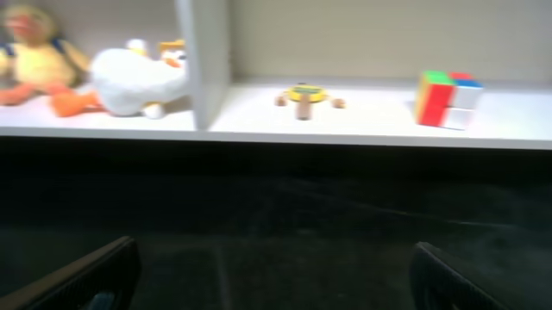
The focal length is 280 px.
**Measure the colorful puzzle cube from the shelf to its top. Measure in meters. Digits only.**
0.050

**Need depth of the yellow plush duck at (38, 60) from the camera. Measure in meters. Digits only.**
0.371

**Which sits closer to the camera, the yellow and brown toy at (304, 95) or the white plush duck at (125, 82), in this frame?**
white plush duck

